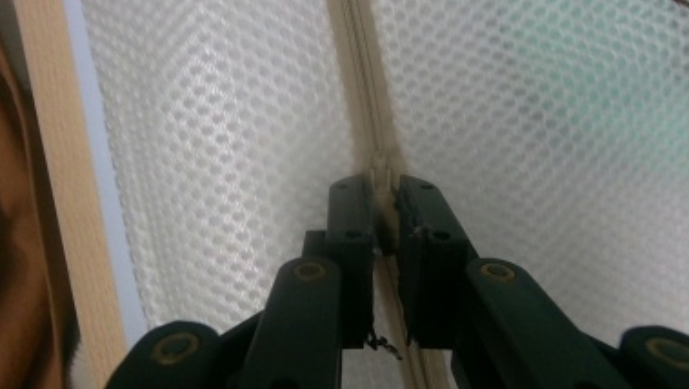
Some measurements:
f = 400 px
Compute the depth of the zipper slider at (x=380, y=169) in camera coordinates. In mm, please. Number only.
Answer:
113
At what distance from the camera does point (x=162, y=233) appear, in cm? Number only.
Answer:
12.7
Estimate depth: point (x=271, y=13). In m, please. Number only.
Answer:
0.128
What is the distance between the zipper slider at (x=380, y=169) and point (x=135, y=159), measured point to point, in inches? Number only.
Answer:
3.1
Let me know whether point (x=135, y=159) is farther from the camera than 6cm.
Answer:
Yes.
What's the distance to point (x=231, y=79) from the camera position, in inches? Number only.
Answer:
5.0
